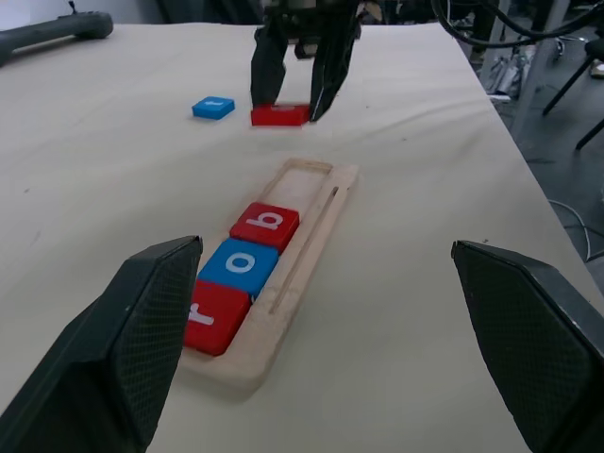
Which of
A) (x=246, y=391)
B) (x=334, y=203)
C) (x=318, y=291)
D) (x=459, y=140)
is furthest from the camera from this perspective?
(x=459, y=140)

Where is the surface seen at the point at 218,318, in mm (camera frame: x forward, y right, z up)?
(163, -36, -39)

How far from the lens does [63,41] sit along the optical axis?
673 mm

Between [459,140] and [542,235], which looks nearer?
[542,235]

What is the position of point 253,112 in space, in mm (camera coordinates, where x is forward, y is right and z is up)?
(258, -33, 81)

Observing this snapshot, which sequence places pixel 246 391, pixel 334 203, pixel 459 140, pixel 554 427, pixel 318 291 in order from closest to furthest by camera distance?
pixel 554 427, pixel 246 391, pixel 318 291, pixel 334 203, pixel 459 140

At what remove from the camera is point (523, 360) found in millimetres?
72

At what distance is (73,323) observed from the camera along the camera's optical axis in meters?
0.063

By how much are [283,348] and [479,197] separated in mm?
172

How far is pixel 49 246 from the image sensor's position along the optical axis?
22.0 cm

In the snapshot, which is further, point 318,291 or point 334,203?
point 334,203

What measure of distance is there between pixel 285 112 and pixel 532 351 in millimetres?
211

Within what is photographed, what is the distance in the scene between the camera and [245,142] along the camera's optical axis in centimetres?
32.1

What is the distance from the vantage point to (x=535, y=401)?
0.226 ft

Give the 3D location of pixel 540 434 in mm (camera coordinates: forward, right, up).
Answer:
(68, 44, -38)

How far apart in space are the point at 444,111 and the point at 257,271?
283 millimetres

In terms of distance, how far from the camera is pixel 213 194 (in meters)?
0.259

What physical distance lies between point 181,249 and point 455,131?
313 millimetres

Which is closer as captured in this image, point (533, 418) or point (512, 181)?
point (533, 418)

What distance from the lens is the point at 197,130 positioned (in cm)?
34.3

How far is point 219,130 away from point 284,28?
11.9cm

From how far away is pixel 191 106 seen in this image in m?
0.394

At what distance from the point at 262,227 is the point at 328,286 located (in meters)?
0.053
